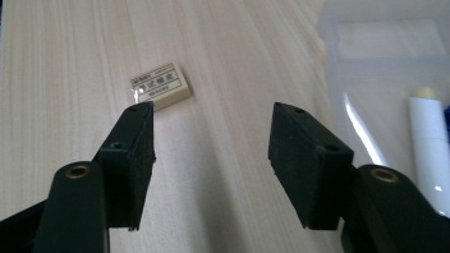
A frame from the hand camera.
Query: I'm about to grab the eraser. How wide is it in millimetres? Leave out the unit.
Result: 32
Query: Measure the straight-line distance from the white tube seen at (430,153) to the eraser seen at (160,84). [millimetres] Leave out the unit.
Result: 139
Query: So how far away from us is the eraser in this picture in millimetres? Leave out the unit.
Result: 166
